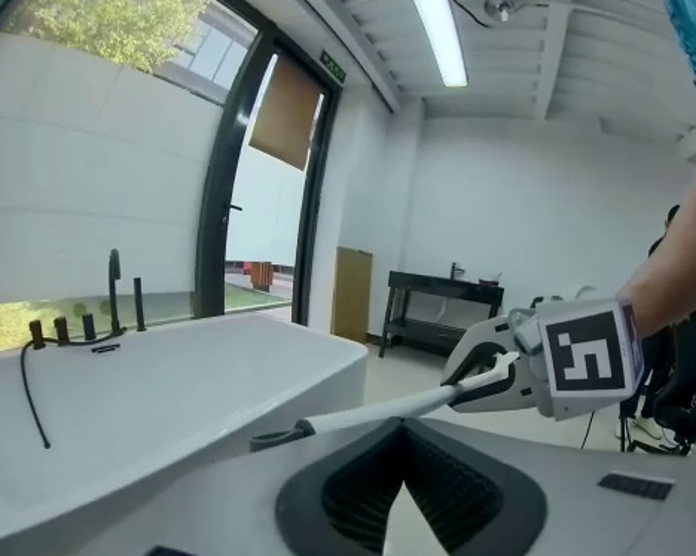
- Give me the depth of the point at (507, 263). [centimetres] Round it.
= 185
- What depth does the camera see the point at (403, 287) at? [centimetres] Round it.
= 197
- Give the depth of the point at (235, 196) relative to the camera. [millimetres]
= 1533
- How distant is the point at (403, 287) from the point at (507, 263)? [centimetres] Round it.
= 108
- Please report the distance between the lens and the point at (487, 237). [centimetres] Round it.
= 197
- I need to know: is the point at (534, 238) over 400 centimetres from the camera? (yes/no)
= no
